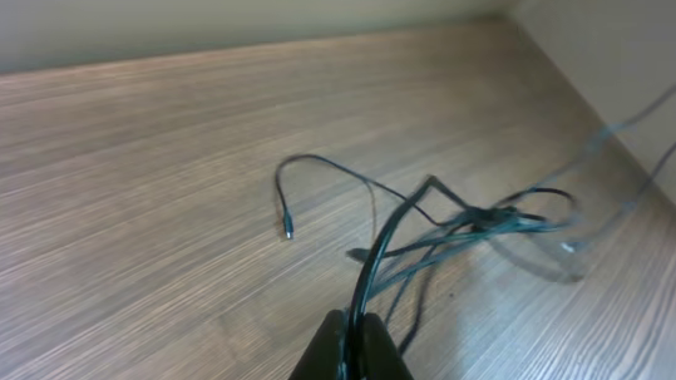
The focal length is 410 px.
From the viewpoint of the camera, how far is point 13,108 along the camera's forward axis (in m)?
0.360

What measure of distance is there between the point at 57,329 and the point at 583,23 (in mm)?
1086

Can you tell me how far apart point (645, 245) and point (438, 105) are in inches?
18.79

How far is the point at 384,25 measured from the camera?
27.12 inches

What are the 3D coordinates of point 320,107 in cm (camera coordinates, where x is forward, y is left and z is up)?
(52.5, 2.2, 10.6)

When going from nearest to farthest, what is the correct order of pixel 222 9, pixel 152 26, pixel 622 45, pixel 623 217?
pixel 152 26, pixel 222 9, pixel 623 217, pixel 622 45

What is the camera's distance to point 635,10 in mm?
826

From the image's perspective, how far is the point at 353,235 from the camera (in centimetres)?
44.8

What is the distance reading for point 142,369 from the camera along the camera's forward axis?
1.002ft

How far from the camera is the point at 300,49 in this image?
22.20 inches

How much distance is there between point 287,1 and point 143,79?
204 mm

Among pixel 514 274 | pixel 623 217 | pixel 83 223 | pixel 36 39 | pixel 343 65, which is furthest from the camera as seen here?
pixel 623 217

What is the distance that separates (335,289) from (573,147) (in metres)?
0.635

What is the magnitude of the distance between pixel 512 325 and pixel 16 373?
472 mm

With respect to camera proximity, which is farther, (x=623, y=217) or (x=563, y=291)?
(x=623, y=217)

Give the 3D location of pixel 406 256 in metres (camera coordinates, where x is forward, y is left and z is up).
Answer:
(0.466, -0.080, -0.076)

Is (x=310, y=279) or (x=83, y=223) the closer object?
(x=83, y=223)

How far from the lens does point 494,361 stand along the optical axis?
17.50 inches

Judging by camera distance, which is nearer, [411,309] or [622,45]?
[411,309]

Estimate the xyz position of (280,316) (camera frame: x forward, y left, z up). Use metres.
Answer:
(0.369, 0.052, -0.114)

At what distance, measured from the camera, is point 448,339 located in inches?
17.07

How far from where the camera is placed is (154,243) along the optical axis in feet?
1.163

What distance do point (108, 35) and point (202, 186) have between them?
0.179 metres
